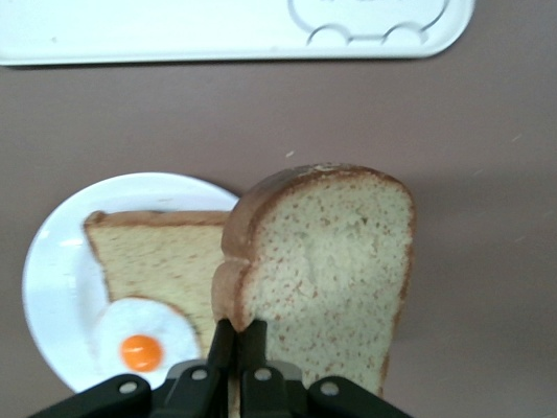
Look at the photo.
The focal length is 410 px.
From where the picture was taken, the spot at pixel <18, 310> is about 363 millimeters away.
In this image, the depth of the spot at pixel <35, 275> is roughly 320 millimeters.
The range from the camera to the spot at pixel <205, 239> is 297 millimeters.
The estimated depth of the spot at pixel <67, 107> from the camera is 316 millimeters.
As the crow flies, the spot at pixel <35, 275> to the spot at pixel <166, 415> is 283 millimeters.
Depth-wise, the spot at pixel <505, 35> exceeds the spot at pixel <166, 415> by 204 millimeters.
